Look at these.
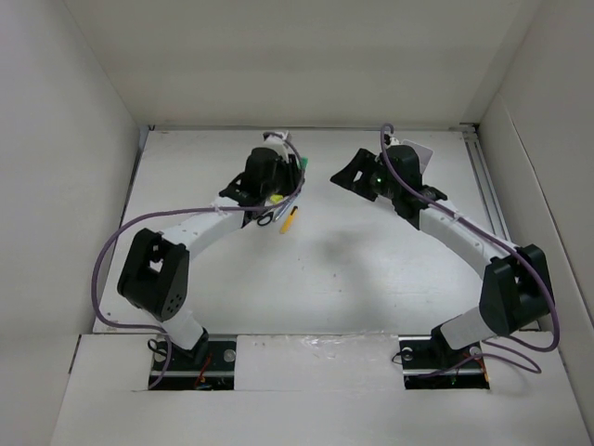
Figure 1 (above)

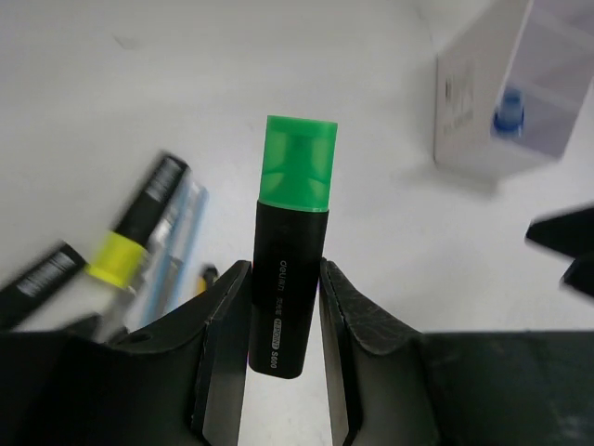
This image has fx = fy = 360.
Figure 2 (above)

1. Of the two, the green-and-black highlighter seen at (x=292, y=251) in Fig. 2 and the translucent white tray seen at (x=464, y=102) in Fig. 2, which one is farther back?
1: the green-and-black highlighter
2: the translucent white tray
2
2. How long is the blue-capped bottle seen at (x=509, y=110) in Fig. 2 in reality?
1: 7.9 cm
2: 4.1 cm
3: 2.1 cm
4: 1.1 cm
2
